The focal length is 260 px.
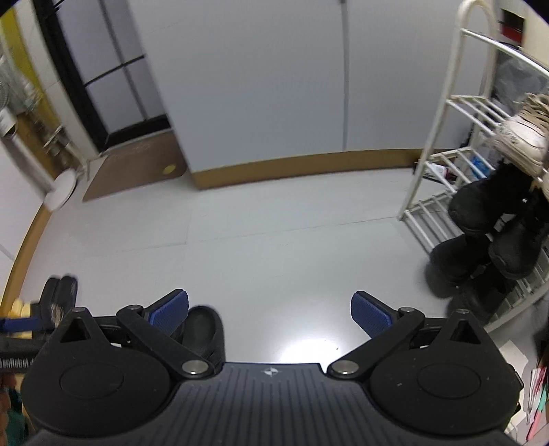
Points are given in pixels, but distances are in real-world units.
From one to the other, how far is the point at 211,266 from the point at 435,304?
0.608 metres

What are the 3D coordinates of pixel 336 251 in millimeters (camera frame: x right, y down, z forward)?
(168, 53, 670)

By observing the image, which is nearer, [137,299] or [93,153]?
[137,299]

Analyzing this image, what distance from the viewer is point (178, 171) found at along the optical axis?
969mm

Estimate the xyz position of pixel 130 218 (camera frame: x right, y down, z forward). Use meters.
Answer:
(-0.540, -0.049, 0.851)

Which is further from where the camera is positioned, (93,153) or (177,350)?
(93,153)

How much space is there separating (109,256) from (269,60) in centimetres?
79.4

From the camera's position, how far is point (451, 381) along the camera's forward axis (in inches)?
1.74

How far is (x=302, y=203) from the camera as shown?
783mm

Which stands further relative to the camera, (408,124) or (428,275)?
(408,124)

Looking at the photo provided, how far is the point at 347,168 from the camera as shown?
82.2 centimetres

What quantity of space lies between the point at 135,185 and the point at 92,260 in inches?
14.89

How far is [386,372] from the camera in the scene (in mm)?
53

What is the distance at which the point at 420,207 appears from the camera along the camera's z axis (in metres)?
0.696

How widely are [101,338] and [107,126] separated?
149.6cm

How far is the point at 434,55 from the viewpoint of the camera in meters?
0.472

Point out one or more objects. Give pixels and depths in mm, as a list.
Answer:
- boots (486, 205): 357 mm
- rack (446, 144): 724 mm

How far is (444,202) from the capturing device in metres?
0.689
